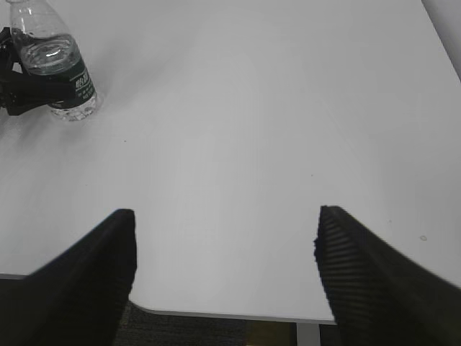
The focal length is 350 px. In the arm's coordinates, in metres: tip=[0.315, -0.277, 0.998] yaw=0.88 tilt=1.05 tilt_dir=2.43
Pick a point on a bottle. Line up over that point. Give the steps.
Bottle: pixel (44, 42)
Spot straight below the gripper: (215, 345)
Offset right in the picture ~ -0.181 m
Offset up in the picture ~ 0.268 m
Picture right, in the arm's axes = (cos(yaw), sin(yaw)) = (cos(0.88), sin(0.88)) = (0.637, 0.771)
Picture up, in the arm's axes = (-sin(yaw), cos(yaw)) = (-0.771, 0.637)
Move = offset right * picture right + offset up * picture up = -0.181 * (0.637, 0.771) + 0.268 * (-0.771, 0.637) = (-0.322, 0.031) m
New position = tip + move = (0.315, -0.277) + (-0.322, 0.031) = (-0.007, -0.246) m
Length of the move = sqrt((-0.322)**2 + 0.031**2) = 0.323 m
Already lined up (within 0.02 m)? 0.323 >= 0.02, so no
